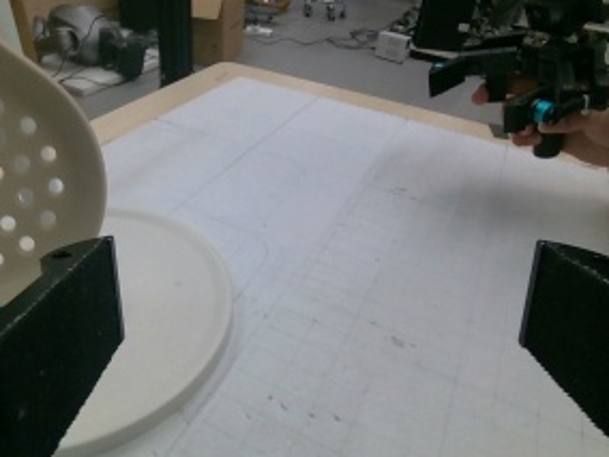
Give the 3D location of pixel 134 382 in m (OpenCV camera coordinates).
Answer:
(-0.093, 0.084, 0.246)

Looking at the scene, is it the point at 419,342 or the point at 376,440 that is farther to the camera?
the point at 419,342

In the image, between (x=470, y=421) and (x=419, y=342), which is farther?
(x=419, y=342)

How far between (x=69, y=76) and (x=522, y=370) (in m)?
2.344

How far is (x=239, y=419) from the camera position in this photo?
9.82 inches

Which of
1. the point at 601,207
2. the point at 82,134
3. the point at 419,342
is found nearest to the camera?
the point at 82,134

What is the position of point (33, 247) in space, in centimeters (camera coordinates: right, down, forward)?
(-10.9, 0.8, 17.9)

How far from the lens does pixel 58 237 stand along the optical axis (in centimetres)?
18.2

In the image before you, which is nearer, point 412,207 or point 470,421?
point 470,421

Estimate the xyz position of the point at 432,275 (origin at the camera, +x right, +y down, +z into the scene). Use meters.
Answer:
(0.099, 0.037, 0.370)

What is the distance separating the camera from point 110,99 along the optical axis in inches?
79.69

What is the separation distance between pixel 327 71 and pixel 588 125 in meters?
2.428

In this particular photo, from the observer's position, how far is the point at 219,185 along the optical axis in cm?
44.1

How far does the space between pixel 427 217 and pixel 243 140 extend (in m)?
0.219

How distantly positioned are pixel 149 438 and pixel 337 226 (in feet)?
0.773

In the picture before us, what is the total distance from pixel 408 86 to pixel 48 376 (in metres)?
2.747

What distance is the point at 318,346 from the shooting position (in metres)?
0.299

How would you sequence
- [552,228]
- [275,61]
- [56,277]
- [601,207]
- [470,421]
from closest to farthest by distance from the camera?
1. [56,277]
2. [470,421]
3. [552,228]
4. [601,207]
5. [275,61]

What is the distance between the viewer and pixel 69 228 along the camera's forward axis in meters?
0.182

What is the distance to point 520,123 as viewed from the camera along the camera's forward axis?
1.175 ft

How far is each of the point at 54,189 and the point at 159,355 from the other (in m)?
0.125

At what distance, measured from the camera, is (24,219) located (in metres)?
0.176

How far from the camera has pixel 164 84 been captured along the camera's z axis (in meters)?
1.428
